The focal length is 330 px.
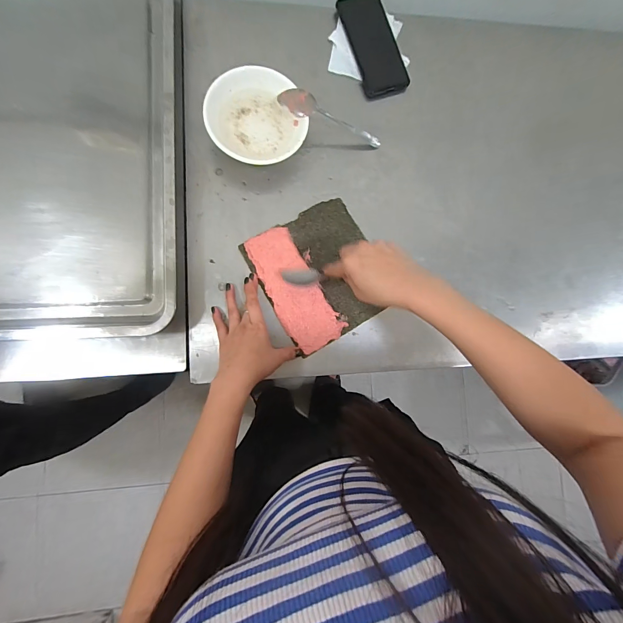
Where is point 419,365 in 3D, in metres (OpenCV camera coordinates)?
(0.174, 0.086, 0.526)

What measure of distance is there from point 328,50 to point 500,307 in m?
0.506

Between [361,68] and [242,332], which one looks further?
[361,68]

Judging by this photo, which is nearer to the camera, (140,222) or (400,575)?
(400,575)

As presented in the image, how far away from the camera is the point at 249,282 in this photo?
0.473 metres

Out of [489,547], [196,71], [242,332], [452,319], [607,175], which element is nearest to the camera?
[489,547]

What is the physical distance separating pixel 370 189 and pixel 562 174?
1.200 feet

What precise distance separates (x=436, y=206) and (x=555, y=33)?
1.249ft

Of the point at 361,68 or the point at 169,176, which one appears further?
the point at 361,68

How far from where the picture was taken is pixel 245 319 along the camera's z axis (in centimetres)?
45.7

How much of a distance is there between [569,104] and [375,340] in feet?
1.830

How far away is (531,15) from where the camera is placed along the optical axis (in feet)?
1.864

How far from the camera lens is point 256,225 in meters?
0.498

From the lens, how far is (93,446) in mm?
1044

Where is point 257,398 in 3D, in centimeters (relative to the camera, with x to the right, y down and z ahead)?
(-19.9, 31.8, 119.4)

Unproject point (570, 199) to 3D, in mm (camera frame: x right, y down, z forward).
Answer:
(466, -201, 589)

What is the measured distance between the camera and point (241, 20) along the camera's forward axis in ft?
1.674

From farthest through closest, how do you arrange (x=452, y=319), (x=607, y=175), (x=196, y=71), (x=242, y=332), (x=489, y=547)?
(x=607, y=175)
(x=196, y=71)
(x=242, y=332)
(x=452, y=319)
(x=489, y=547)

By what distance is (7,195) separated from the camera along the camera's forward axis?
47.0 centimetres

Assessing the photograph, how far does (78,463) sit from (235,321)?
3.257 feet

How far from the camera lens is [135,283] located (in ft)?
1.551

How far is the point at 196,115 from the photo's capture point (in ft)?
1.633

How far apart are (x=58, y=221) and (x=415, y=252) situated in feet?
1.777
